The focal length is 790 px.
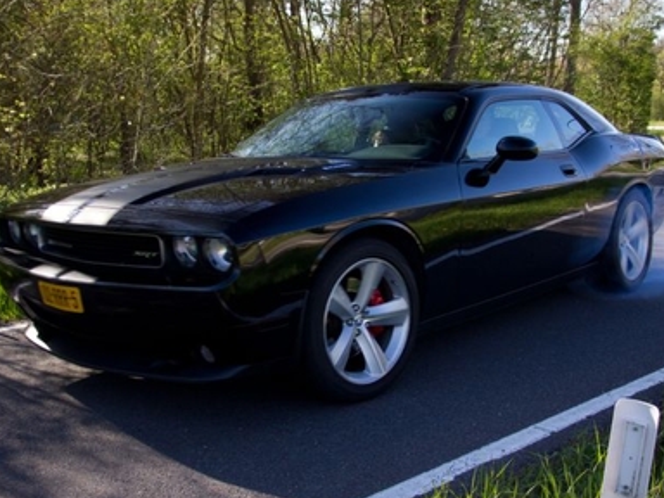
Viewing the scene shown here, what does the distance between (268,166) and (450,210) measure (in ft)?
3.12

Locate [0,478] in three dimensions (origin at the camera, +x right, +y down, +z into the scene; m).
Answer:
(-1.23, 0.85, 2.91)

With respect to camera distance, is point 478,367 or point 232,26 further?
point 232,26

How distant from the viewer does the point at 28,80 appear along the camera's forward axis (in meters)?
9.18

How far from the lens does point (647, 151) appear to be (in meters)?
5.99

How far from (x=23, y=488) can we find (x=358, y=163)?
2.16 meters

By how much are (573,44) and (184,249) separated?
568 inches

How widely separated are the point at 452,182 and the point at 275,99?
31.3 ft

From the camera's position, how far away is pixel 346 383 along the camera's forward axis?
3.49m

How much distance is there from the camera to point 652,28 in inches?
849

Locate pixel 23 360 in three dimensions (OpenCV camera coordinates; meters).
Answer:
(-1.68, 0.61, 4.27)

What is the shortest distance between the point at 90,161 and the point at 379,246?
307 inches

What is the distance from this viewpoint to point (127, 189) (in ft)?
12.2

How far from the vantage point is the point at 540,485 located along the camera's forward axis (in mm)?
2642

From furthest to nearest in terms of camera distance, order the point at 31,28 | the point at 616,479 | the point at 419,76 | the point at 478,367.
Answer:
the point at 419,76, the point at 31,28, the point at 478,367, the point at 616,479

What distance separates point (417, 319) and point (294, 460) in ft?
3.54

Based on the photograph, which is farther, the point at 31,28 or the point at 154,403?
the point at 31,28

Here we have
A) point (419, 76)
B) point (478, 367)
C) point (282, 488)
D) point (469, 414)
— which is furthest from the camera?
point (419, 76)

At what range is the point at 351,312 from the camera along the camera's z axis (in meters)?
3.54

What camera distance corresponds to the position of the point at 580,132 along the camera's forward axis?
5.36 meters

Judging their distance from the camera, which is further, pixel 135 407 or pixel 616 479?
pixel 135 407

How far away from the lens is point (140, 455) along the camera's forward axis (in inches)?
121

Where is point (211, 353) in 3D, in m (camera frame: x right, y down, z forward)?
(-0.48, 0.42, 3.14)
